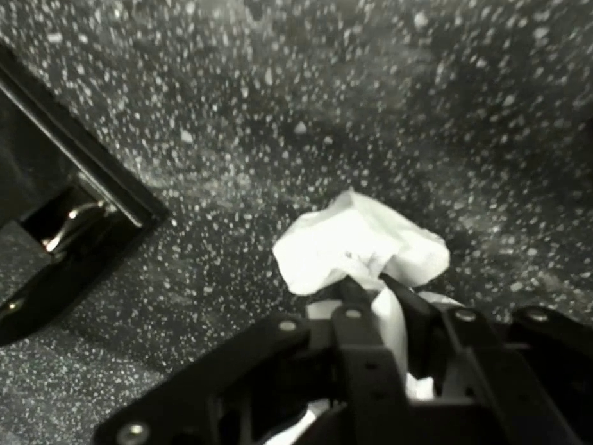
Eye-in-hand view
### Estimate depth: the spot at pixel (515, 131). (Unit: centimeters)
Approx. 15.4 centimetres.

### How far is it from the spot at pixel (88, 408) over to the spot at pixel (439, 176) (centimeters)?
Approx. 24.9 centimetres.

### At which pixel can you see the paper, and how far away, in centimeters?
(352, 245), 15.6 centimetres

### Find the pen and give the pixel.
Not in this picture.

